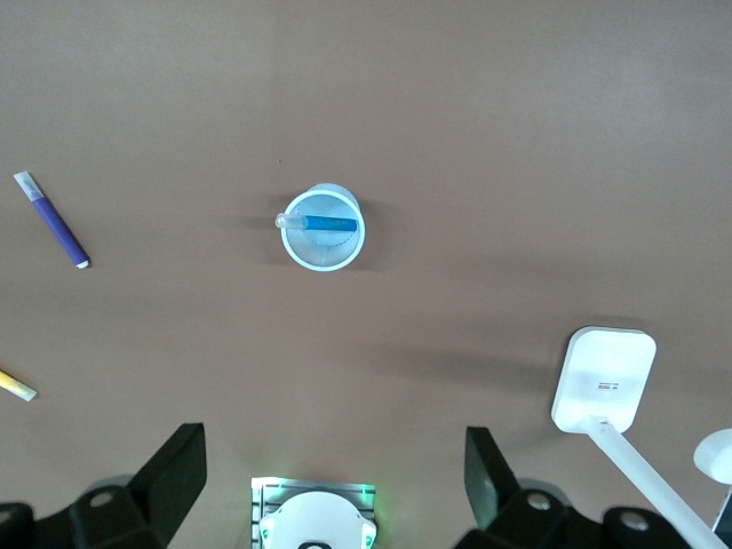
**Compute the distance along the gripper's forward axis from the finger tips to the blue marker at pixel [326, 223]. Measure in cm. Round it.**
39 cm

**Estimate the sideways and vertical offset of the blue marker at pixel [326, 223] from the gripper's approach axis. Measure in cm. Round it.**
4 cm left, 8 cm up

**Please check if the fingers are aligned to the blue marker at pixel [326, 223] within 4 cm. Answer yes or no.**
no

